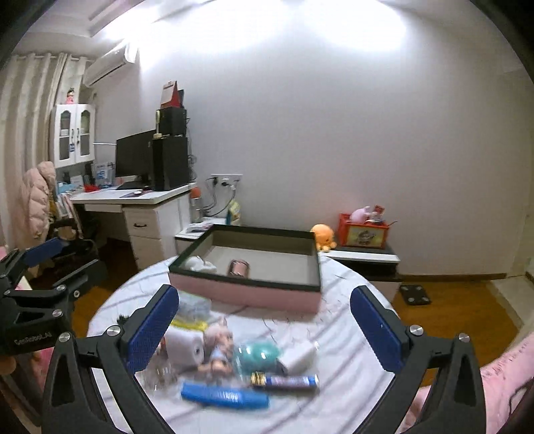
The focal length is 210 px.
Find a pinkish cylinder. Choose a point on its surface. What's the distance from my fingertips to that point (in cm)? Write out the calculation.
Where the fingertips would meet: at (264, 285), depth ≈ 12.9 cm
Pinkish cylinder: at (239, 269), depth ≈ 38.9 cm
Forward = object depth − fingertip depth = 38.9 − 12.9 = 26.0 cm
Right of the fingertips ≈ -4.6 cm
Down from the fingertips ≈ 4.1 cm
Total distance = √(forward² + right² + down²) = √(26.0² + (-4.6)² + 4.1²) = 26.7 cm
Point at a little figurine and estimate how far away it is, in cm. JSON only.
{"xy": [219, 347], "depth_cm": 22.5}
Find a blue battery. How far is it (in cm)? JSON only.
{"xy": [285, 381], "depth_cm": 19.2}
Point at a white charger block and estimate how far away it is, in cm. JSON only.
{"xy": [299, 357], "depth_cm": 21.0}
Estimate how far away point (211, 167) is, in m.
1.499
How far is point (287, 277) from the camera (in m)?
0.429
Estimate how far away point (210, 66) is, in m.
1.202
